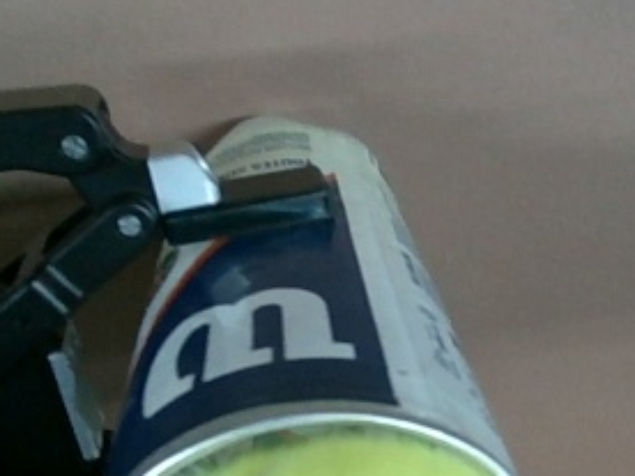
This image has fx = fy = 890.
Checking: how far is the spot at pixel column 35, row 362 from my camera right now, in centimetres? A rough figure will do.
Maybe 20 cm.

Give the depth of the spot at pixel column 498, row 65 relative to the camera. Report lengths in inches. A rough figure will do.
The camera is 12 in from the spot at pixel column 498, row 65.

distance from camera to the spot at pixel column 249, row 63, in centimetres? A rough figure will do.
Somewhere near 31 cm.

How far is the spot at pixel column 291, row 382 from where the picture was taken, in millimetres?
It's roughly 130 mm from the lens.

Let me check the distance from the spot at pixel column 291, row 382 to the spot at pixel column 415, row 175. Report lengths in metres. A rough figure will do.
I'd say 0.20 m.

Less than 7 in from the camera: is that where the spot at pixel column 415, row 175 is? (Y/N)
N.

